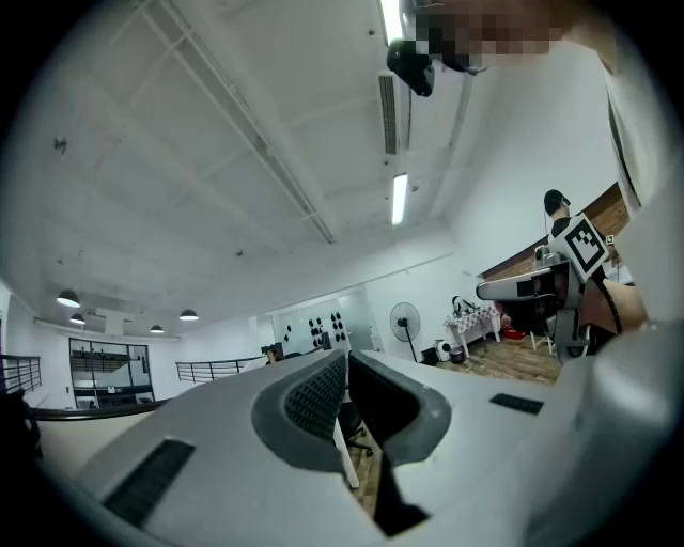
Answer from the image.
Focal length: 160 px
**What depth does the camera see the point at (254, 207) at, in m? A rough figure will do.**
roughly 2.7 m

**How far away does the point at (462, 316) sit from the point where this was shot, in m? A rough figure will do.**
roughly 2.7 m

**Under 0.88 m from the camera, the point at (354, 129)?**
no

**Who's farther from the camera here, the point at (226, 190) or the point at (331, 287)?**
the point at (331, 287)

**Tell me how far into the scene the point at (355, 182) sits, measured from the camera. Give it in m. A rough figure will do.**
roughly 2.6 m

